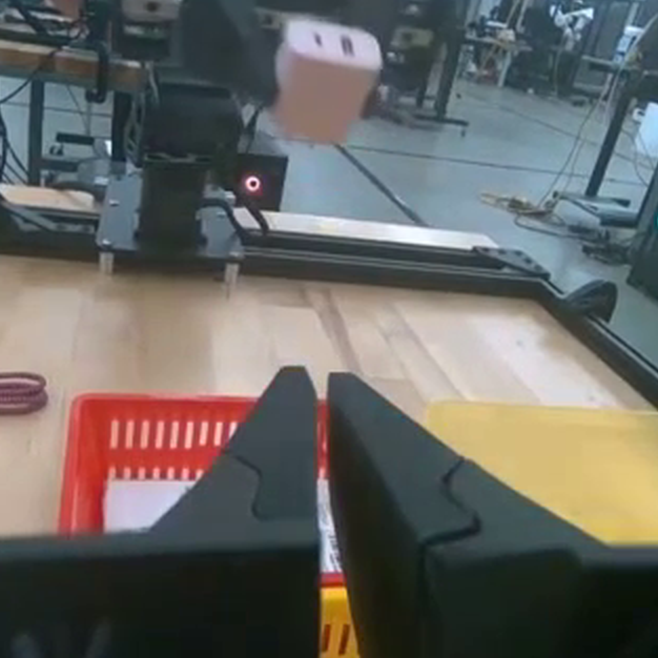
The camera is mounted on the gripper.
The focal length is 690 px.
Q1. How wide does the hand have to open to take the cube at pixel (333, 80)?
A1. About 4.3 centimeters

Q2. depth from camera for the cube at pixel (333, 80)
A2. About 30.4 centimeters

